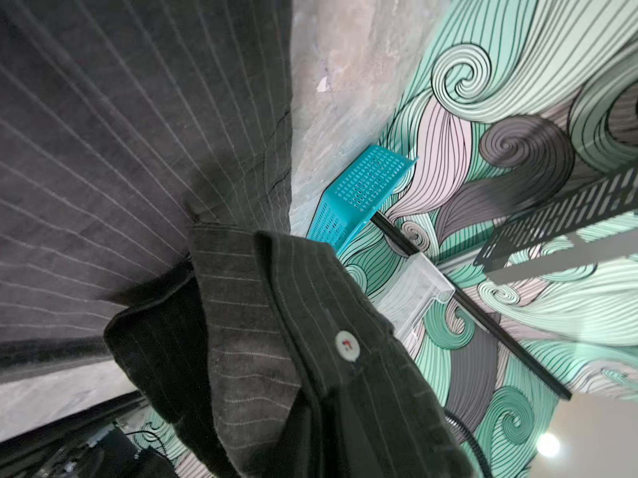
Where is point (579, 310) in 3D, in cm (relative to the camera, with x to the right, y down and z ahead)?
(64.0, 16.5, 64.8)

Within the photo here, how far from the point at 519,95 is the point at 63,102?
0.59 metres

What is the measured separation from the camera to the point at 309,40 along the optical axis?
199 mm

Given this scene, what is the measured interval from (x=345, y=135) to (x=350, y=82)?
0.13 meters

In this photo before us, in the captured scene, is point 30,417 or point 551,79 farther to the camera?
point 551,79

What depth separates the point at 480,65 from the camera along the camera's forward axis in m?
0.47

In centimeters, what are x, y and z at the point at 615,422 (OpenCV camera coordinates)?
(82.4, 47.6, 72.5)

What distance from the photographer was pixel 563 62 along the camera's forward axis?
15.54 inches

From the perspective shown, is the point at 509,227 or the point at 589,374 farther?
the point at 589,374

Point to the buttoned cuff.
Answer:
[341, 343]

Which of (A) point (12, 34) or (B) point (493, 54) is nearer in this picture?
(A) point (12, 34)

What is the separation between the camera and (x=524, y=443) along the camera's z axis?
82.4 centimetres

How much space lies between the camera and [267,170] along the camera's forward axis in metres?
0.24

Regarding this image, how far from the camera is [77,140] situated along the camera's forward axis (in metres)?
0.10

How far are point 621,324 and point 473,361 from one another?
1.241 ft

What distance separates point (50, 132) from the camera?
0.09m

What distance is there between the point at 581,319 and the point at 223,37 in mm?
925

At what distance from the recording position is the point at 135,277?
7.53 inches
